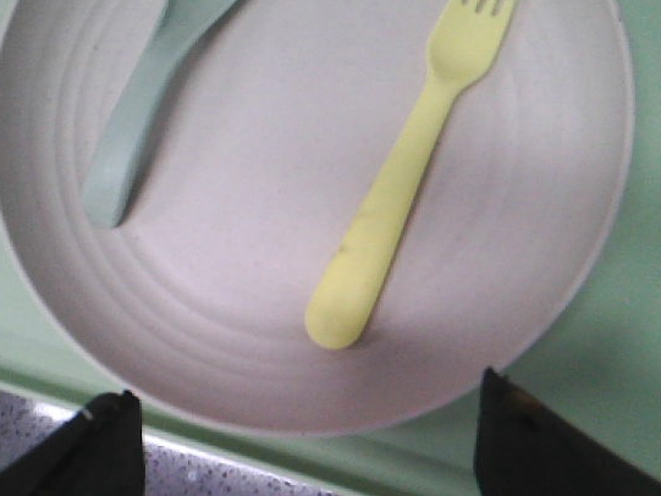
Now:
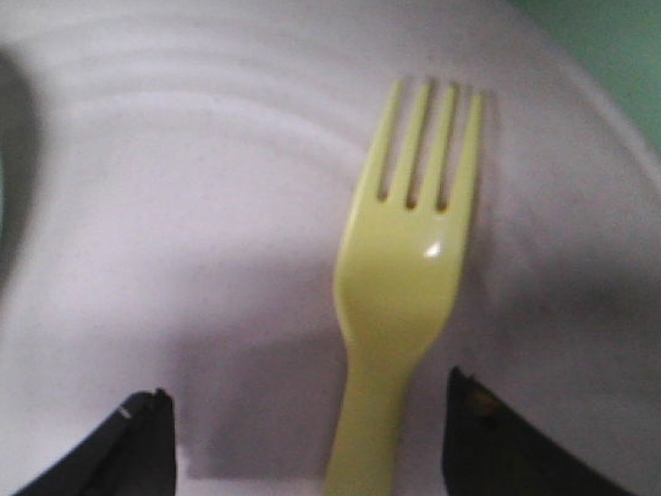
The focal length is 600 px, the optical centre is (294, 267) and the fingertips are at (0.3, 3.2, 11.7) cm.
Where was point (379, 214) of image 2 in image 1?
[460, 11]
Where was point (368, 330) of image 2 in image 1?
[439, 68]
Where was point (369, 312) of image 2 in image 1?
[443, 59]
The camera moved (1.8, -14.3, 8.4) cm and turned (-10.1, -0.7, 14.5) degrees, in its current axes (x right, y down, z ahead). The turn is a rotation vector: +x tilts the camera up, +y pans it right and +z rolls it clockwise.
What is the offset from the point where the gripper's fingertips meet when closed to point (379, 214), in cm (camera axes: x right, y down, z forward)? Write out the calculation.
Same point in image 1: (460, 11)
Lens distortion: small
Corrected for the turn = (460, 11) rotated by (10.1, 0.7, -14.5) degrees = (394, -166)
Disparity in y = -166 - 214 = -380 px
Pixels from centre = -166 - 267 = -433 px
Depth = (focal length * move down - pixels from centre * move ahead) / disparity = (600 * (-14.3) - (-433) * 8.4) / (-380) = (-8580 - (-3637.2)) / (-380) = -4942.8 / (-380) = 13.0 cm
Right of the camera = (x - centre x) * depth / focal length = (379 - 294) * 13.0 / 600 = 1.8 cm
Down from the camera = (y - centre y) * depth / focal length = (214 - 267) * 13.0 / 600 = -1.1 cm
From the fingertips = (right, down, depth) - fingertips = (1.8, -1.1, 13.0) - (0.3, 3.2, 11.7) = (1.5, -4.3, 1.3) cm
Between the fingers? no
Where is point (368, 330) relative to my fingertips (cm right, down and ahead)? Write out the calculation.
Same point in image 1: (439, 68)
Lens distortion: small
Corrected for the turn = (439, 68) rotated by (10.1, 0.7, -14.5) degrees = (386, -93)
Disparity in y = -93 - 330 = -423 px
Pixels from centre = -93 - 267 = -360 px
Depth = (focal length * move down - pixels from centre * move ahead) / disparity = (600 * (-14.3) - (-360) * 8.4) / (-423) = (-8580 - (-3024)) / (-423) = -5556 / (-423) = 13.1 cm
Right of the camera = (x - centre x) * depth / focal length = (368 - 294) * 13.1 / 600 = 1.6 cm
Down from the camera = (y - centre y) * depth / focal length = (330 - 267) * 13.1 / 600 = 1.4 cm
From the fingertips = (right, down, depth) - fingertips = (1.6, 1.4, 13.1) - (0.3, 3.2, 11.7) = (1.3, -1.8, 1.4) cm
Between the fingers? no
